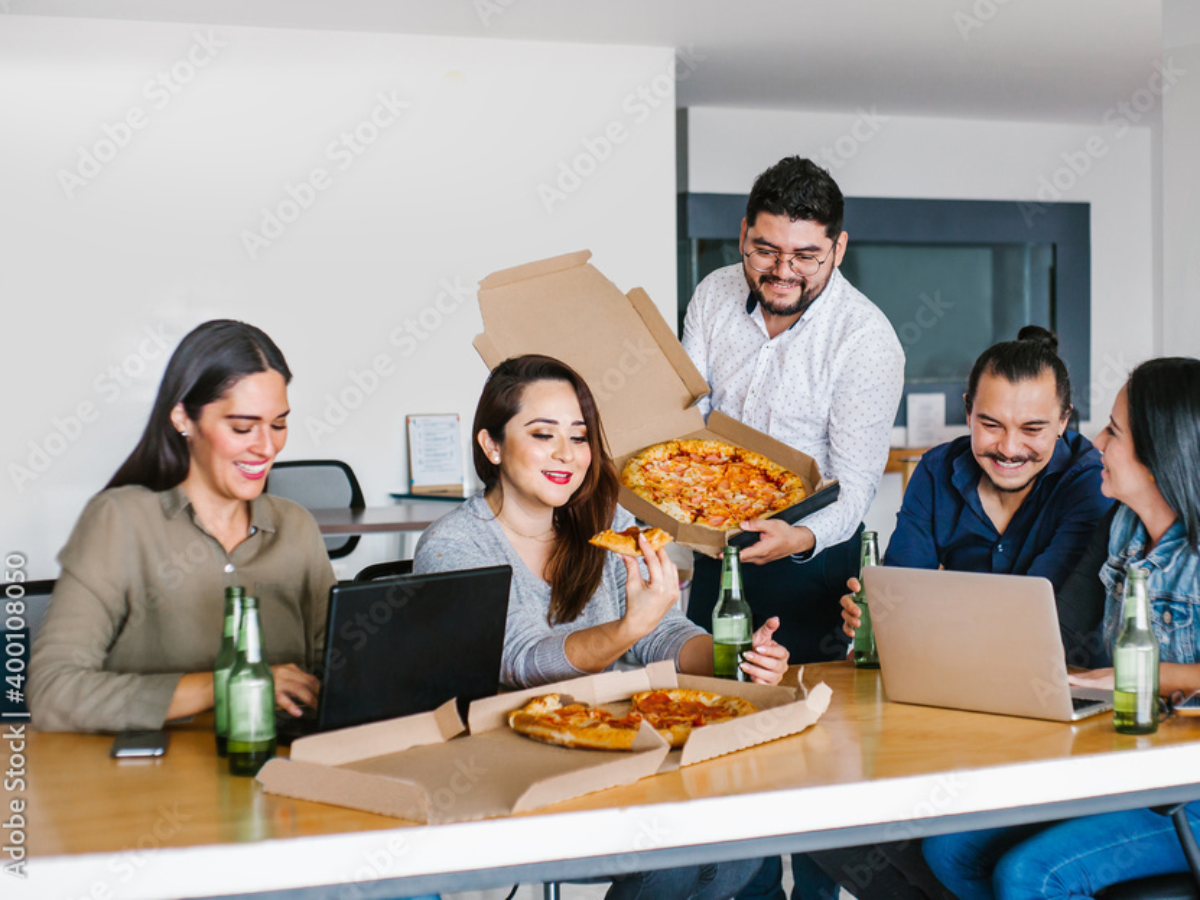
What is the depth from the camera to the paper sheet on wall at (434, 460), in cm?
505.1
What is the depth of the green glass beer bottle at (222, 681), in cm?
147.8
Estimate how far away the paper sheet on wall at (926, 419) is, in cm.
657.4
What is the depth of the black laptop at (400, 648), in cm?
152.0
